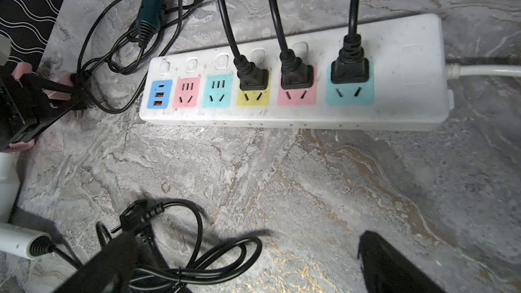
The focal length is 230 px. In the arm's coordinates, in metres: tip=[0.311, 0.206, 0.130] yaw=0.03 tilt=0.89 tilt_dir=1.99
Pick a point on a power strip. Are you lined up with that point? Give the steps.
Power strip: at (395, 83)
Going straight down, the gripper lands at: (316, 225)
Error right in the picture ≈ 0.072 m
Error up in the picture ≈ 0.094 m
Picture right, in the arm's axes = (cos(yaw), sin(yaw)) = (cos(0.03), sin(0.03)) = (1.000, 0.030)
Picture up, in the arm's axes = (-sin(yaw), cos(yaw)) = (-0.030, 1.000)
Move = error right * picture right + error up * picture up = 0.072 * (1.000, 0.030) + 0.094 * (-0.030, 1.000) = (0.069, 0.096) m
Goal = tip + move = (0.311, 0.206) + (0.069, 0.096) = (0.380, 0.302) m
Length of the move = sqrt(0.069^2 + 0.096^2) = 0.118 m
Lined up (within 0.02 m)? 0.118 >= 0.02, so no
